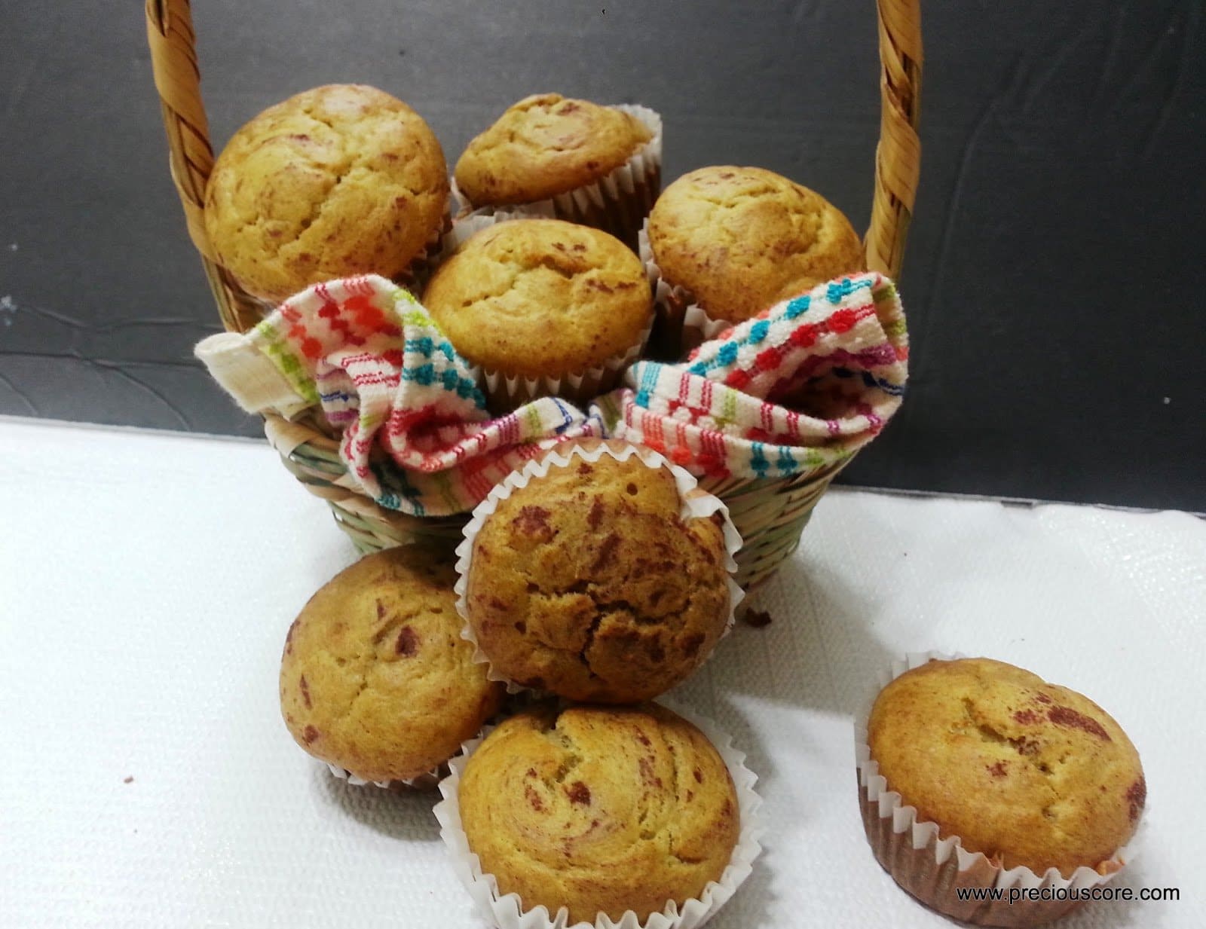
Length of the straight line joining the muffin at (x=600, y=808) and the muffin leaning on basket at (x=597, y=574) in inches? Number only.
2.2
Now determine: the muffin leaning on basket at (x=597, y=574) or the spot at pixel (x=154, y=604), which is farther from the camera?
spot at pixel (x=154, y=604)
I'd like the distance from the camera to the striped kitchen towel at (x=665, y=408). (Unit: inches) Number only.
12.8
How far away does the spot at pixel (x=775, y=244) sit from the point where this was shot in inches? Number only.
13.4
